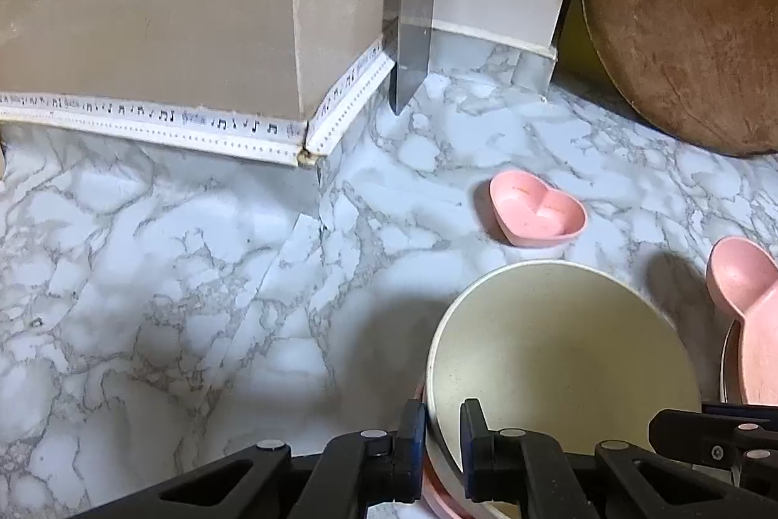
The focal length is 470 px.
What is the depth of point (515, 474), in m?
0.102
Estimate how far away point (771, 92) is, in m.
0.383
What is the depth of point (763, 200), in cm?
44.3
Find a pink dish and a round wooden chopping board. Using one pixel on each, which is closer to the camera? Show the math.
Pink dish: pixel (536, 215), depth ~ 36.1 cm
Round wooden chopping board: pixel (746, 8), depth ~ 31.6 cm
Comparison: 31.6 < 36.1
Closer: round wooden chopping board
